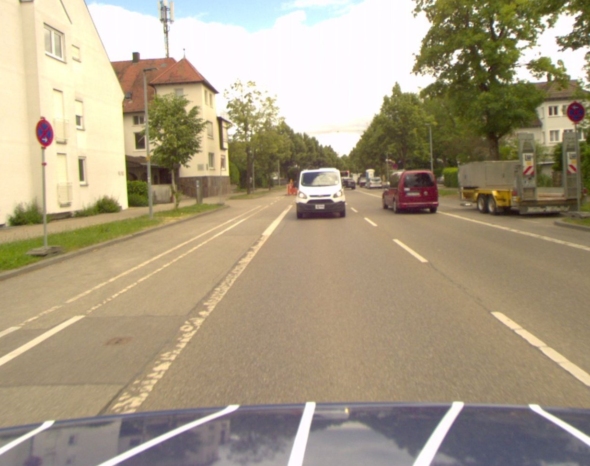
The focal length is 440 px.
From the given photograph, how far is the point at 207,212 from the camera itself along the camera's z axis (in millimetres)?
22188

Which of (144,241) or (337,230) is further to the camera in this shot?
(337,230)

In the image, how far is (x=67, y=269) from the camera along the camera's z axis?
30.2ft

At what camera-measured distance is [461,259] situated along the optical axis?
8580 millimetres

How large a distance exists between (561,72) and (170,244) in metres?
21.8

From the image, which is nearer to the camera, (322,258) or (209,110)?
(322,258)

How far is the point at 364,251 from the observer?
9.94 m

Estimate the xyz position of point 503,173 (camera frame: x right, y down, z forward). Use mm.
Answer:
(8691, -2473, 17529)

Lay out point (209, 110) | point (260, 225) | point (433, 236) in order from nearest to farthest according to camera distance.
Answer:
point (433, 236) < point (260, 225) < point (209, 110)

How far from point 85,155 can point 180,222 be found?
757 centimetres

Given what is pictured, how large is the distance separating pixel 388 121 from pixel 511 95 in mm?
24346

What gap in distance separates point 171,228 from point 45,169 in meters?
5.98

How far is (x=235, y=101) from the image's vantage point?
41.1 m

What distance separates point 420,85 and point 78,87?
2014 inches

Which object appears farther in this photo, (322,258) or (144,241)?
(144,241)

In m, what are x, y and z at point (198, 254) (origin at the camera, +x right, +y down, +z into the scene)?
(-2.24, 0.47, 10.54)

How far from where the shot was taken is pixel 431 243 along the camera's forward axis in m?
10.4

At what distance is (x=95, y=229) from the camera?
1507 centimetres

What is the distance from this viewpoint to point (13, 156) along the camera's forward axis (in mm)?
16471

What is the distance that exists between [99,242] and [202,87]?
101 feet

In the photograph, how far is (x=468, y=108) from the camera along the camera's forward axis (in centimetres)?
2493

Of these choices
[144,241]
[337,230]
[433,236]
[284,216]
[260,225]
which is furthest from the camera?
[284,216]

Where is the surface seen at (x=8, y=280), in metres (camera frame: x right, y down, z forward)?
(-4.94, 0.79, 7.91)
